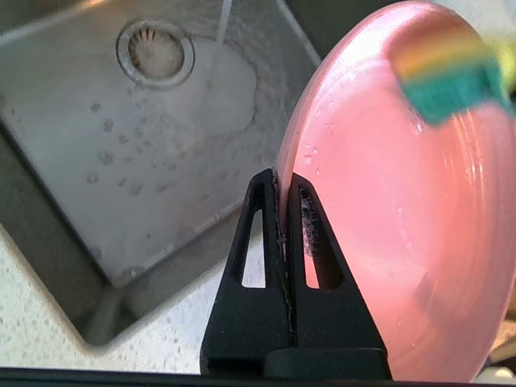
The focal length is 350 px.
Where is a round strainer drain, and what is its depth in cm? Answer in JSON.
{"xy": [153, 43], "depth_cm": 52.0}
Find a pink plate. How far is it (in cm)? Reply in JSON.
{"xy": [454, 194], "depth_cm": 22.7}
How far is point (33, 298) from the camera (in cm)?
26.4
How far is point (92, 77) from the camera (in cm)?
48.7
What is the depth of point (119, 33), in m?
0.505
